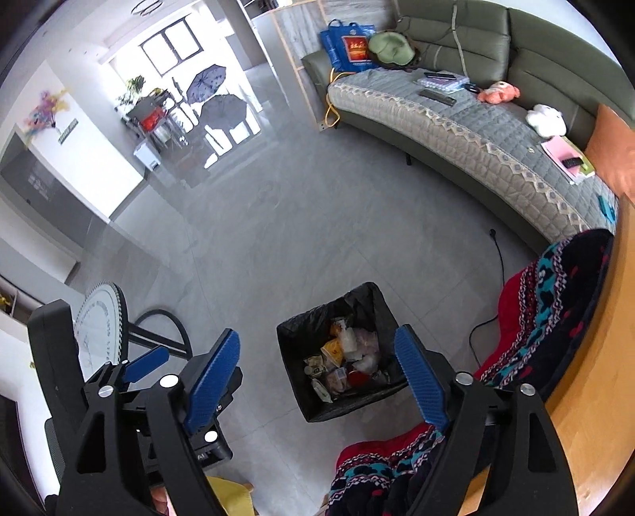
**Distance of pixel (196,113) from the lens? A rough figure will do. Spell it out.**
three hundred four centimetres

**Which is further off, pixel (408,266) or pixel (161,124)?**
pixel (161,124)

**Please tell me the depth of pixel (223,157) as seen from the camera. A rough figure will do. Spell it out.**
one hundred ninety-two centimetres

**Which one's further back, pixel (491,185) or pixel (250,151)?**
pixel (250,151)

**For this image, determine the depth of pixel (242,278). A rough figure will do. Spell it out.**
one hundred seventeen centimetres

